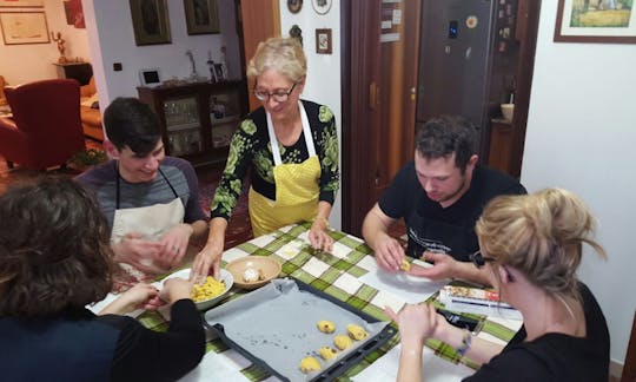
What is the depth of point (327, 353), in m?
1.125
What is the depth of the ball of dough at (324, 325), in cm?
122.2
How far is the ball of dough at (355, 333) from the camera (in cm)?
119.7
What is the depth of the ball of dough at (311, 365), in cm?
108.4
